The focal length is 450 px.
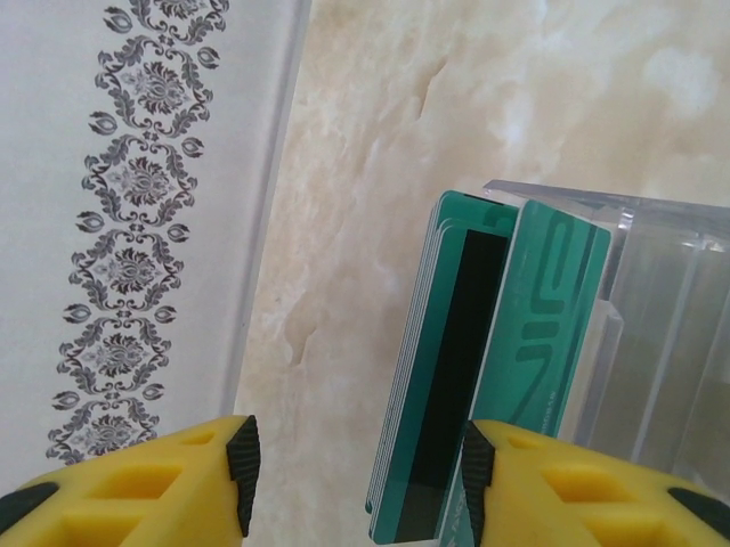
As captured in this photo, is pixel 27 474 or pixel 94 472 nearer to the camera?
pixel 94 472

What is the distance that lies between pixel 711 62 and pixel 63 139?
303 millimetres

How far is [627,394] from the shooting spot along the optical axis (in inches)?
5.73

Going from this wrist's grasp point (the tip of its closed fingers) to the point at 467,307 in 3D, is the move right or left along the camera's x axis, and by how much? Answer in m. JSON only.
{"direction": "right", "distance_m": 0.027}

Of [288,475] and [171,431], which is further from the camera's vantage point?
[171,431]

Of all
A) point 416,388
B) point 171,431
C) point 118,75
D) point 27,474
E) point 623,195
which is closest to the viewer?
point 416,388

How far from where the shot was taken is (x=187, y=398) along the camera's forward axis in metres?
0.347

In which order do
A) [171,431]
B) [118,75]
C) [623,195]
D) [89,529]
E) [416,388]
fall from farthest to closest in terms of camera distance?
[171,431] → [118,75] → [623,195] → [416,388] → [89,529]

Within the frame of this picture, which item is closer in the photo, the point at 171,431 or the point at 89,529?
the point at 89,529

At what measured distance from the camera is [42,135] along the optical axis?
0.249 m

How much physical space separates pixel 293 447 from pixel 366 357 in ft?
0.281

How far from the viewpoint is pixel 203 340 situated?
343 millimetres

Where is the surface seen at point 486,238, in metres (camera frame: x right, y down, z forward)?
(0.032, -0.010, 0.113)

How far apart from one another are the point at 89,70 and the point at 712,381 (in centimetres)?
32.4

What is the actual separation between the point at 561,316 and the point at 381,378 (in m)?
0.124

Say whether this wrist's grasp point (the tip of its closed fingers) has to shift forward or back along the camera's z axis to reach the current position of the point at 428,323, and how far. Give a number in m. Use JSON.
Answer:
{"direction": "forward", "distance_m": 0.019}

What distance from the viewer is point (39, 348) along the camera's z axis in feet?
0.898

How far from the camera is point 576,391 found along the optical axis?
15.7 centimetres

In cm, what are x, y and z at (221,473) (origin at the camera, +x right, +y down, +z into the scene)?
(-2.2, 3.2, 7.3)

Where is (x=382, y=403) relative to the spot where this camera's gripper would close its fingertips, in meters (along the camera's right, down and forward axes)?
(0.012, 0.029, 0.129)

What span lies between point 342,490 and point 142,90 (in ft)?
0.868

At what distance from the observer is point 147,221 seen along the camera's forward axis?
0.975 ft

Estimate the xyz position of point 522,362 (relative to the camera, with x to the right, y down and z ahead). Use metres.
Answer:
(0.043, 0.022, 0.116)

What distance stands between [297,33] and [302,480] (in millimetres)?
293

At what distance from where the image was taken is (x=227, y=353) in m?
0.351

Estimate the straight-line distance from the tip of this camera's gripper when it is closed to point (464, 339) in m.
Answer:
0.039

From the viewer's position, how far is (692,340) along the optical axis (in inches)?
5.28
